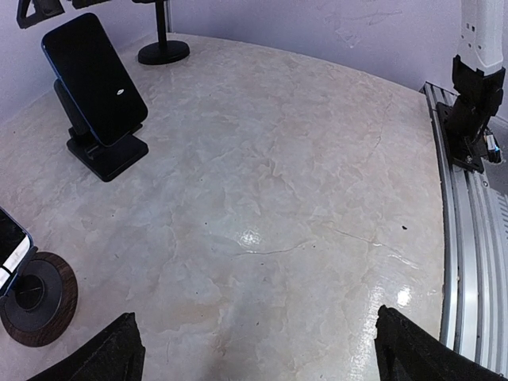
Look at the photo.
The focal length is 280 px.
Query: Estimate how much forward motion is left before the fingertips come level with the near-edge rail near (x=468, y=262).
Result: 11.6 centimetres
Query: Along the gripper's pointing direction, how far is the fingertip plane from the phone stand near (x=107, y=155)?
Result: 23.4 centimetres
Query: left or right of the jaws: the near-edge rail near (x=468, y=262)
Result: right
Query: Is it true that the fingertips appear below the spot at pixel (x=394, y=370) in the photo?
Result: no
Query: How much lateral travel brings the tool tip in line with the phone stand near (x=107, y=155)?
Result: left 17.9 centimetres
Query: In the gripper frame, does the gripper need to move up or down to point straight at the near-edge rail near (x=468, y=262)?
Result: down
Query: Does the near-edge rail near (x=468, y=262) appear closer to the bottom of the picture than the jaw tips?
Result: no
